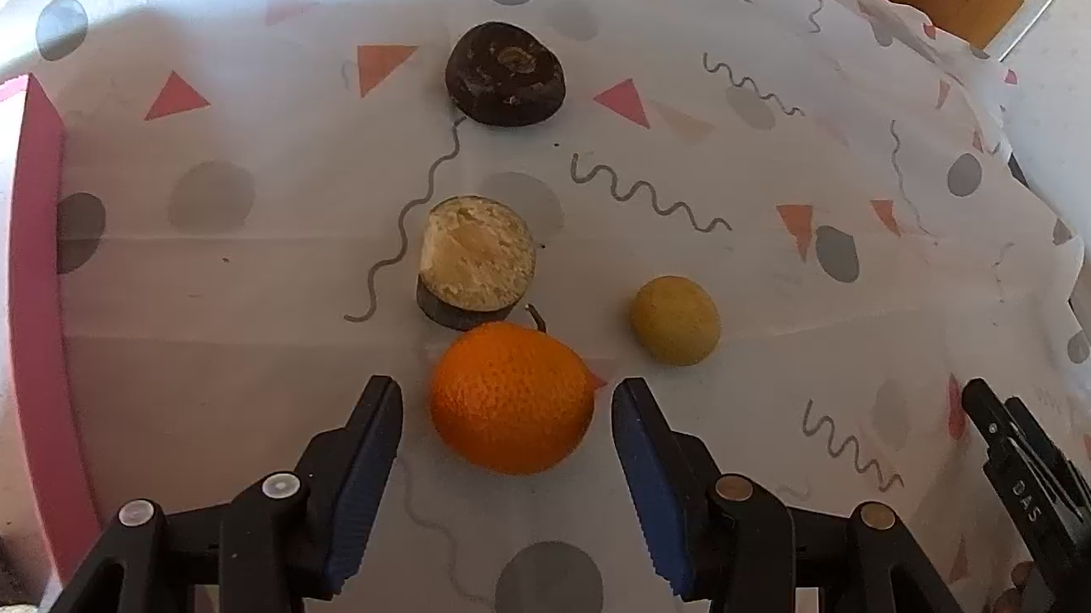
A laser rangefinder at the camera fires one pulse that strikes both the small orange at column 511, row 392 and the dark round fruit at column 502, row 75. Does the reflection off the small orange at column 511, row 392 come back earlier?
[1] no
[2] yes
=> [2]
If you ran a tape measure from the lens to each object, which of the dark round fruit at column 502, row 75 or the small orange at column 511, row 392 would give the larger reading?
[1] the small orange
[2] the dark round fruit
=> [2]
